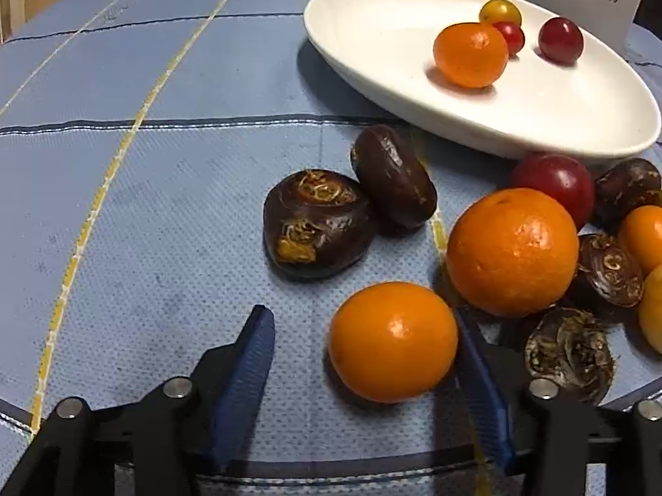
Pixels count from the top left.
The distance between the lens and the orange located at 392,341 is 4 inches.
The distance between the lens and the yellow tomato located at 500,11 is 10 inches.
The distance between the lens and the white oval plate located at 365,14 is 11 inches.
Between the yellow tomato located at 500,11 and the white oval plate located at 365,14, the distance is 4 inches.
